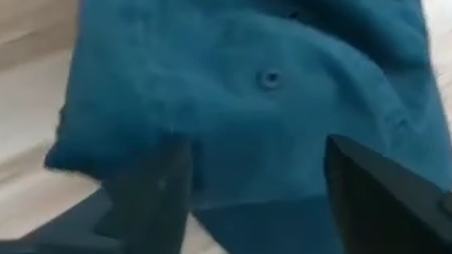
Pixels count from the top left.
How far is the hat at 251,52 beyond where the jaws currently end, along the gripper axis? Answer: Close to 4.4 centimetres.
